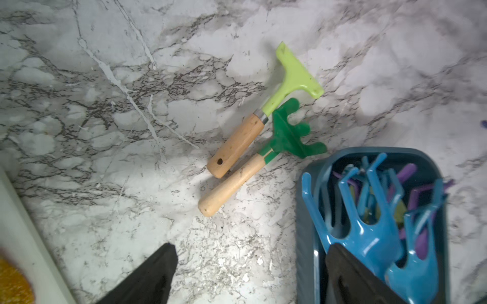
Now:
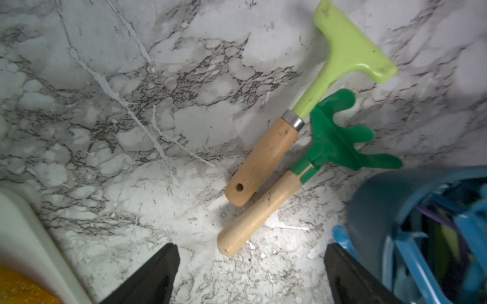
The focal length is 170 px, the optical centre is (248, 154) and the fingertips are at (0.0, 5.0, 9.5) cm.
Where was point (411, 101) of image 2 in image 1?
[336, 115]
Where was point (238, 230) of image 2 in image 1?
[216, 194]
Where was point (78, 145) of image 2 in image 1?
[72, 119]
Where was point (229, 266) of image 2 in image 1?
[204, 233]
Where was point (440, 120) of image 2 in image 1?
[352, 130]
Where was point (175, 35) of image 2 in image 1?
[176, 46]
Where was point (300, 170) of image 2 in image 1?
[264, 152]
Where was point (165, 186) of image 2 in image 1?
[153, 162]
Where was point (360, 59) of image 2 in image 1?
[303, 82]
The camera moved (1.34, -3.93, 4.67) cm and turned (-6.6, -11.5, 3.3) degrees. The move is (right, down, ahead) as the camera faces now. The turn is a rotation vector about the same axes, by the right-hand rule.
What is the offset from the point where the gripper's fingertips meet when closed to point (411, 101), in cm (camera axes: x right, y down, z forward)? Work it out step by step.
Same point in image 1: (336, 115)
Lens distortion: small
With the camera's turn undone = (336, 115) rotated by (6.6, 11.5, -3.3) degrees = (386, 79)
Disparity in x = 386 - 411 = -25 px
Pixels from centre = 386 - 248 = 138 px
Depth = (focal length · move right - pixels from centre · move ahead) / disparity = (170 · 1.34 - 138 · 4.67) / (-25) = (227.8 - 644.46) / (-25) = -416.66 / (-25) = 16.7 cm
Right of the camera ≈ 16.0 cm
Down from the camera ≈ -4.9 cm
From the fingertips = (right, down, depth) - fingertips = (16.0, -4.9, 16.7) - (0.0, 5.0, 9.5) = (16.0, -9.9, 7.2) cm
Between the fingers? no
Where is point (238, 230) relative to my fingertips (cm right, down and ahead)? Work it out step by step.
Same point in image 1: (216, 194)
Lens distortion: small
With the camera's turn undone = (216, 194) rotated by (6.6, 11.5, -3.3) degrees = (253, 174)
Disparity in y = 174 - 230 = -56 px
Pixels from centre = 174 - 154 = 20 px
Depth = (focal length · move down - pixels from centre · move ahead) / disparity = (170 · (-3.93) - 20 · 4.67) / (-56) = (-668.1 - 93.4) / (-56) = -761.5 / (-56) = 13.6 cm
Right of the camera ≈ -0.8 cm
Down from the camera ≈ 5.7 cm
From the fingertips = (right, down, depth) - fingertips = (-0.8, 5.7, 13.6) - (0.0, 5.0, 9.5) = (-0.8, 0.7, 4.1) cm
Between the fingers? no
